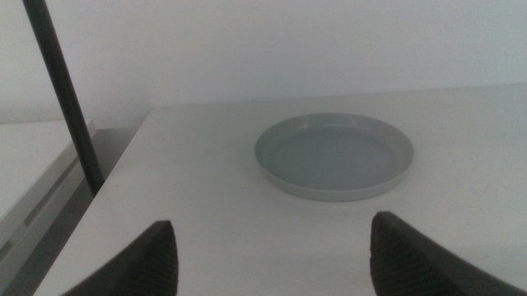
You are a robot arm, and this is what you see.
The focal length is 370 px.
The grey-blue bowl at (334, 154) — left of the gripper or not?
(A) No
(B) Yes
(A)
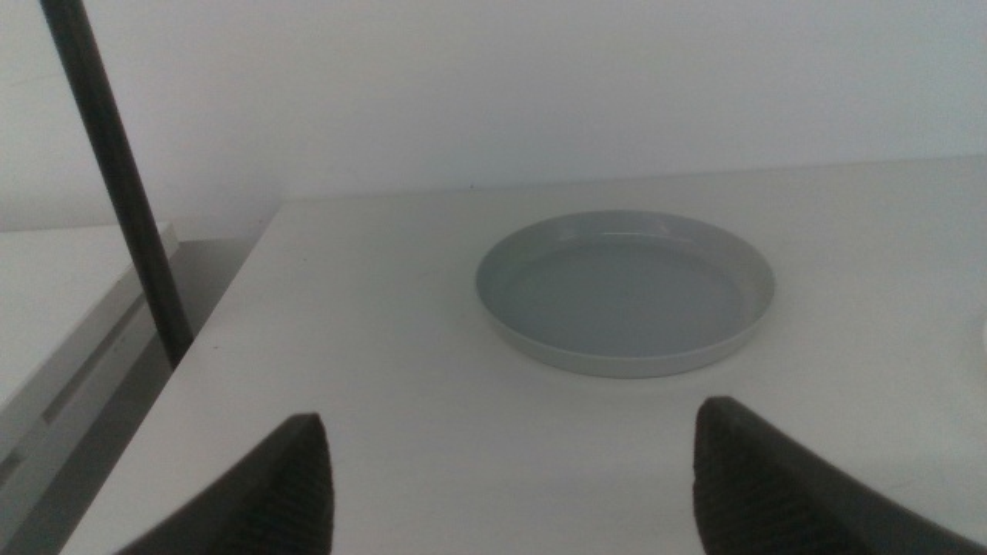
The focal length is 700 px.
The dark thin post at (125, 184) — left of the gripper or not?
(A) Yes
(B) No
(A)
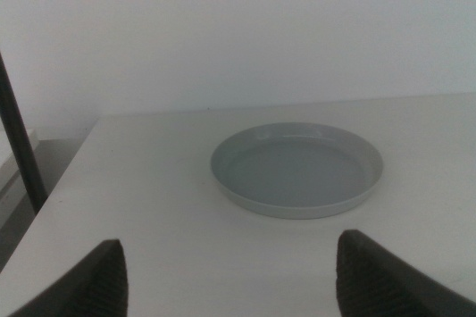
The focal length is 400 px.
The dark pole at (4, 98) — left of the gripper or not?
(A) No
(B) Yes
(B)
